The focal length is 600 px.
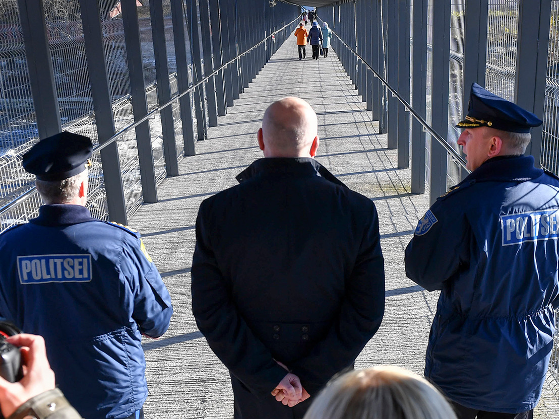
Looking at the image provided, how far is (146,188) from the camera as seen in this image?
673 cm

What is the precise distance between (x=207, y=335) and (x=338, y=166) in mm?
6006

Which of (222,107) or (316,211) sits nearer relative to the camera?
(316,211)

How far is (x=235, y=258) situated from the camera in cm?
203

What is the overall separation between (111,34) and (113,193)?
4.91 feet

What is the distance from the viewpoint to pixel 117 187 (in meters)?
5.54

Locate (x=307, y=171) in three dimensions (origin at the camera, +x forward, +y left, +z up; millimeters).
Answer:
(2072, -95, 129)

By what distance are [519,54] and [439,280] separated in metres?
1.46

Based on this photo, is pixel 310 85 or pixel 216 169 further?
pixel 310 85

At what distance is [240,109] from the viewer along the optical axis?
1347 centimetres

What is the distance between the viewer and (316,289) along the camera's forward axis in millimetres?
2044

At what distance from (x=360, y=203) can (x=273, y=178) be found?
1.01 ft

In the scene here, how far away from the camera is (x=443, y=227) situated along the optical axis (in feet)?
7.08

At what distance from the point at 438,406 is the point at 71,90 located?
4.32 metres

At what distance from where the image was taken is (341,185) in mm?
2139

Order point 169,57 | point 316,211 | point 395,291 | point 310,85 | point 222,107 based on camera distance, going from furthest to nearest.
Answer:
point 310,85, point 222,107, point 169,57, point 395,291, point 316,211

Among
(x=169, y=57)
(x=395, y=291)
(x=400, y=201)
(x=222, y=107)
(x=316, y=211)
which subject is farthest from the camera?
(x=222, y=107)

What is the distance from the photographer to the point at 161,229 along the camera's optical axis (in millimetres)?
5940

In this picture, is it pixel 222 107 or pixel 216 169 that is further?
pixel 222 107

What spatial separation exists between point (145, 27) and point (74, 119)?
2.39m

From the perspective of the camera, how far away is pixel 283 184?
6.73ft

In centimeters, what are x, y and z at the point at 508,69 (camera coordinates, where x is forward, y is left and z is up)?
(340, -129, 79)

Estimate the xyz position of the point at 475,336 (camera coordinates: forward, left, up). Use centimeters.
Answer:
(214, -70, -45)
